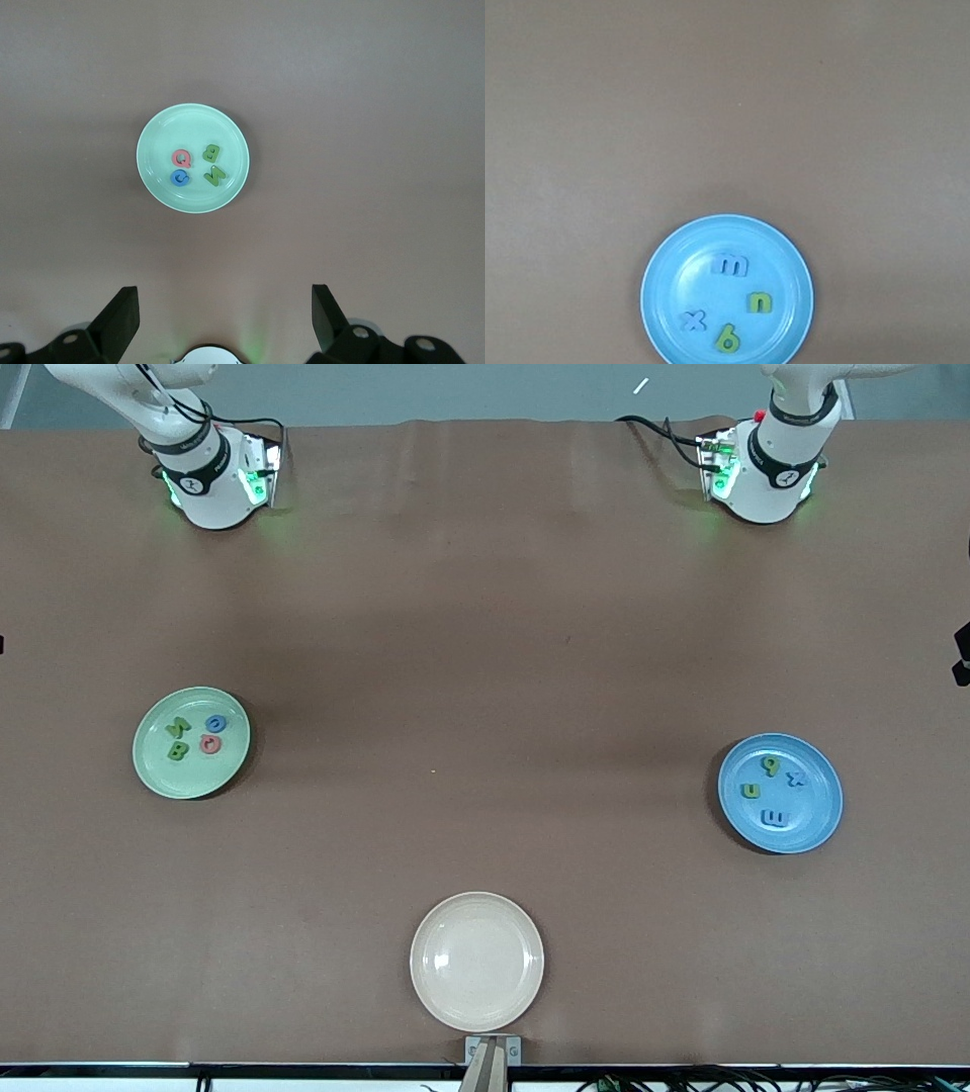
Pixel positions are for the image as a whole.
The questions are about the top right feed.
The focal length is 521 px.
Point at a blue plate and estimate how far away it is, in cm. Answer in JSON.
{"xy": [686, 280], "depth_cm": 62.2}
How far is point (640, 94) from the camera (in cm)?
63.2
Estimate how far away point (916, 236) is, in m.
0.62
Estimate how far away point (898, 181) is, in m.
0.63
